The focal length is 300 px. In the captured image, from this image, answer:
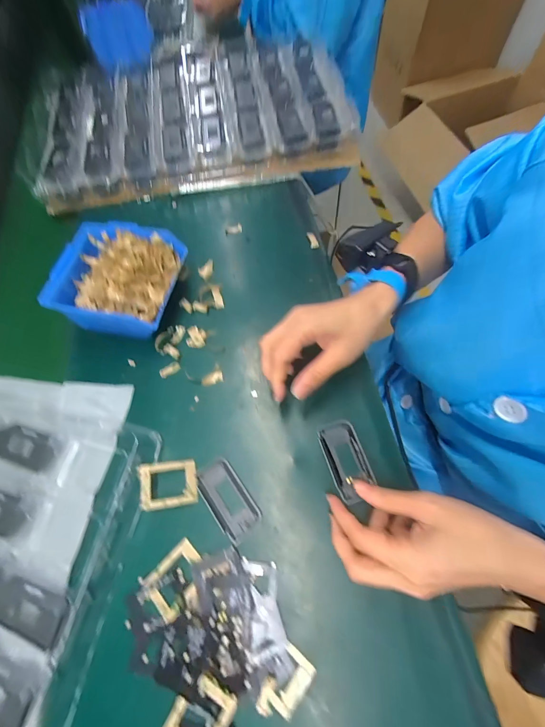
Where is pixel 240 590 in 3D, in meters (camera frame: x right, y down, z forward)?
(-0.028, 0.200, 0.268)

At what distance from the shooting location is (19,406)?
1.141 feet

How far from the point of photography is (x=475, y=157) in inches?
12.44

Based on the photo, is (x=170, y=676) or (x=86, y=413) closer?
(x=170, y=676)

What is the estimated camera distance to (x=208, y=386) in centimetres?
35.1

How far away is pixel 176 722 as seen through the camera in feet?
0.781

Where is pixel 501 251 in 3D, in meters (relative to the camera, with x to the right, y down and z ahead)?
(0.171, -0.084, 0.227)

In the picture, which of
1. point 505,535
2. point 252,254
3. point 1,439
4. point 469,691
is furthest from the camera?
point 252,254

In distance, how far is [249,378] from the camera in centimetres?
35.3

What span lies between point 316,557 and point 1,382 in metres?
0.419

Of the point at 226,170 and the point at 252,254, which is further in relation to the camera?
the point at 226,170

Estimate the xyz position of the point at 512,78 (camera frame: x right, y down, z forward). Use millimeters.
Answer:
(931, -1103, 1175)

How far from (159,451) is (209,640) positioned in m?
0.167

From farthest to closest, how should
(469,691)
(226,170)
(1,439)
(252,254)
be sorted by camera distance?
(226,170)
(252,254)
(1,439)
(469,691)

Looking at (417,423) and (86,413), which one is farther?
(417,423)

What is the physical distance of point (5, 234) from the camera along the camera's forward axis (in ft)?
1.565

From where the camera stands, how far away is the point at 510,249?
221 millimetres

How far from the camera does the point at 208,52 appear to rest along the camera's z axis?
22.57 inches

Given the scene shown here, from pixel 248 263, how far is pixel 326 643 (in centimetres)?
41.7

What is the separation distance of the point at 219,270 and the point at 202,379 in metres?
0.162

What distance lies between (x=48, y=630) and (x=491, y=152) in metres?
0.603

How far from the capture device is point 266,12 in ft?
2.071

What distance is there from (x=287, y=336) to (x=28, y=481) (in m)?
0.304
